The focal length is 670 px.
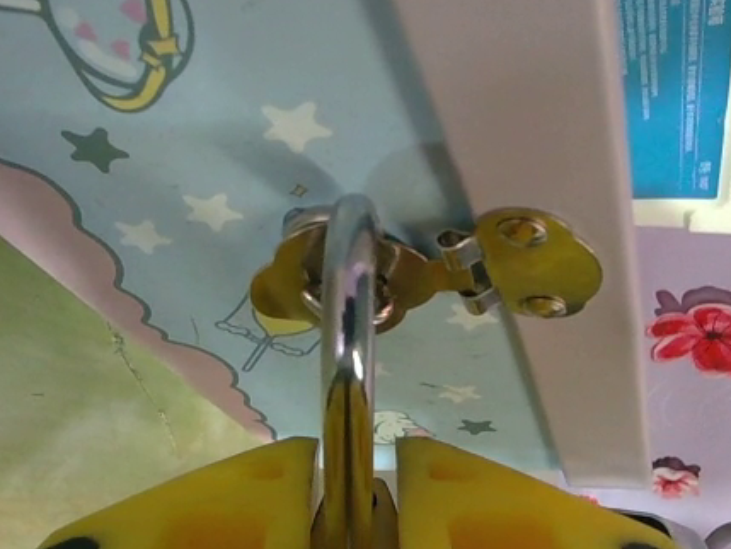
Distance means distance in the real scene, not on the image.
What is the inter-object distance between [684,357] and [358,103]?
2.232ft

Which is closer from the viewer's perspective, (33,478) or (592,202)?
(592,202)

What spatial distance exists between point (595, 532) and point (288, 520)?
0.030 m

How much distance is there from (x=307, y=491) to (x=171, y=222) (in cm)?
3.7

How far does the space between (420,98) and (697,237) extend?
2.316 ft

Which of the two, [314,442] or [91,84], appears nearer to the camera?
[91,84]

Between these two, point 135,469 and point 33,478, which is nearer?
point 33,478

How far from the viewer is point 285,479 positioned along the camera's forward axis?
79 mm

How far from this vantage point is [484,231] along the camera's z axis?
0.076 m

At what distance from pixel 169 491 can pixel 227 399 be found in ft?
0.166

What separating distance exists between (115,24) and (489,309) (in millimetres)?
56

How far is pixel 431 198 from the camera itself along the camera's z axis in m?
0.074

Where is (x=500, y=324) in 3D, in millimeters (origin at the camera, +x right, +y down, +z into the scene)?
(19, 7, 94)

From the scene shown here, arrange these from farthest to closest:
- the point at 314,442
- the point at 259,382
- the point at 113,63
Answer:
the point at 259,382 → the point at 314,442 → the point at 113,63

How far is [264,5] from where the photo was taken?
0.059m

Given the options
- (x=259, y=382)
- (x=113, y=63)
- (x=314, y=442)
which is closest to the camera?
(x=113, y=63)

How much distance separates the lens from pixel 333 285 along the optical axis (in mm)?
71

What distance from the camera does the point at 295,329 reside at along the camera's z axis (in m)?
0.102

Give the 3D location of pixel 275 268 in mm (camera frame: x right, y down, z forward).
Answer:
(-11, -1, 83)

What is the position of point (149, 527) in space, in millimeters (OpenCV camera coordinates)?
(-22, 26, 69)

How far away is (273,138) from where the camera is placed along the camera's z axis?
7.1 cm

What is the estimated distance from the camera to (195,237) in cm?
8.6

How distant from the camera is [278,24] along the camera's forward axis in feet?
0.198
